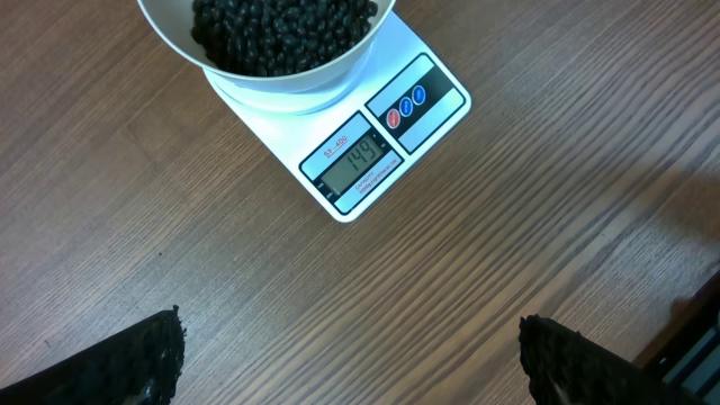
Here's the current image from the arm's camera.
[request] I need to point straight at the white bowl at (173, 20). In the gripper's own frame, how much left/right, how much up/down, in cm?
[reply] left: 12.5; up: 7.6
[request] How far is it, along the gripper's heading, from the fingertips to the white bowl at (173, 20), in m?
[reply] 0.198
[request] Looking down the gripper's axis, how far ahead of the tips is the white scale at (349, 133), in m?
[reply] 0.217
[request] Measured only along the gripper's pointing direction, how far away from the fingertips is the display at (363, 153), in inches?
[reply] 8.3
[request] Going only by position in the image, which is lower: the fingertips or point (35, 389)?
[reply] point (35, 389)
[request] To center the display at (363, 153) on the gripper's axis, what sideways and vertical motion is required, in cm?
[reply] right: 0.2; down: 2.1
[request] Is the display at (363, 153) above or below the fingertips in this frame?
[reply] above
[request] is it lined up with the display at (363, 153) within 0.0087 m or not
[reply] no
